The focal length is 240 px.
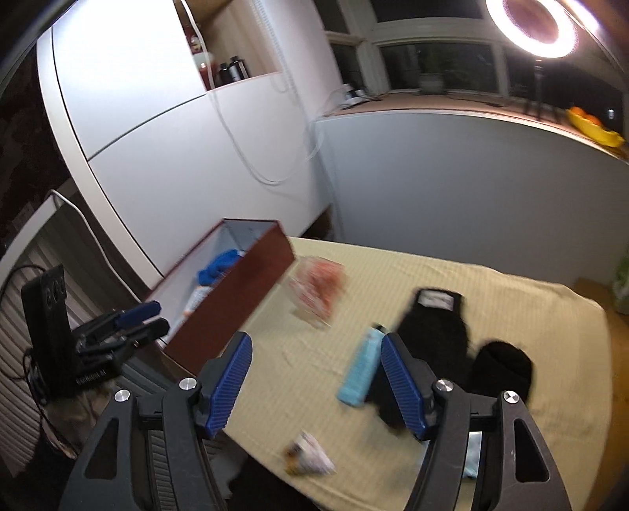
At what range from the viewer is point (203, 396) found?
0.222 ft

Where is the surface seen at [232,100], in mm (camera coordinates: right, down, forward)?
(-202, -417, 456)

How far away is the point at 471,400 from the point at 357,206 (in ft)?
2.630

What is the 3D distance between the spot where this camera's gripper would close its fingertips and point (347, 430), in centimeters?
18.5

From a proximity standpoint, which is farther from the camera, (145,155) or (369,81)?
(369,81)

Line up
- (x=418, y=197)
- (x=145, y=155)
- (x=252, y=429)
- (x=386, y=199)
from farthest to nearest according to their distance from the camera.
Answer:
(x=386, y=199)
(x=418, y=197)
(x=145, y=155)
(x=252, y=429)

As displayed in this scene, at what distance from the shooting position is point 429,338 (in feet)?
0.843

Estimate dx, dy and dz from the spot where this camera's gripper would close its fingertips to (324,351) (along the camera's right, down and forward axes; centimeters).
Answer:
(1.1, 7.4, 19.6)

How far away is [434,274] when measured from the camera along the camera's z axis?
1.161 feet

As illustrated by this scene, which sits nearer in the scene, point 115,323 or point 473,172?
point 115,323

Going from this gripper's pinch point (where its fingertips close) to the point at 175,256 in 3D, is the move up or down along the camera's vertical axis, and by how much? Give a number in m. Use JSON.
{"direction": "up", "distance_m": 0.070}

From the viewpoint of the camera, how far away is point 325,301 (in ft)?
1.199

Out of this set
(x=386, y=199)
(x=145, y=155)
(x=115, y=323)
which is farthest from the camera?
(x=386, y=199)

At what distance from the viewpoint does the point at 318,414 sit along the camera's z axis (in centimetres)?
26.2

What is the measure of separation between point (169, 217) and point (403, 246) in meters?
0.727

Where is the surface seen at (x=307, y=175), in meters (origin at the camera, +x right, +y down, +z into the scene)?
(-0.028, -0.306, 0.731)

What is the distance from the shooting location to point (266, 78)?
503 millimetres

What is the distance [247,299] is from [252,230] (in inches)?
6.39

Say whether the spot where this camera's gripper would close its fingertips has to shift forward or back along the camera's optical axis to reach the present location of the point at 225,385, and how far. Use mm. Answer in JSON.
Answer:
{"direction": "back", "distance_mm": 51}

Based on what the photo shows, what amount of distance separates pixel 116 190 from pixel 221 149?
0.259 m

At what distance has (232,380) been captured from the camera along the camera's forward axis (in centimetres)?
8.6

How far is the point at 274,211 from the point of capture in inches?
26.08

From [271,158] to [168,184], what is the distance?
0.299 metres

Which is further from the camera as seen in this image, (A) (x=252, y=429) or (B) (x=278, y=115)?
(B) (x=278, y=115)

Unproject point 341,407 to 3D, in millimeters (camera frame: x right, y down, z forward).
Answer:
(30, 163, 260)

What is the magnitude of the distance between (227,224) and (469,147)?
0.627 meters

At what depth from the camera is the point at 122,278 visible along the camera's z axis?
376 mm
